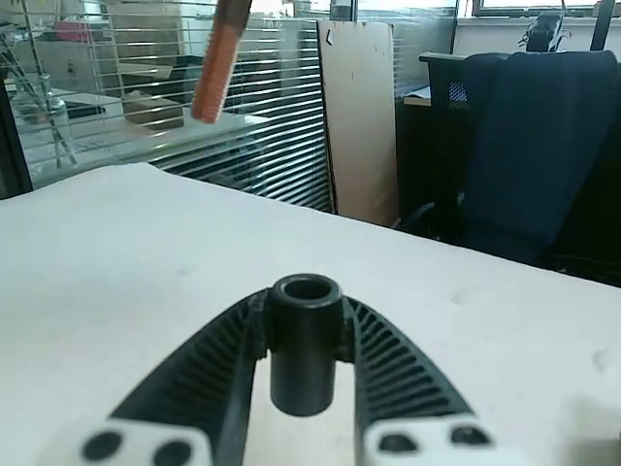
Quick check: width of the dark sleeve at <306, 340>? Use mm. No need to be exact. Just the number.
=> 21
wondering how long the dark sleeve at <306, 340> is
Use mm. No need to be exact. Just the number.
=> 43
Can you tell how far the dark sleeve at <306, 340> is from the camera? Use mm. No need to be exact. Just the number.
=> 120
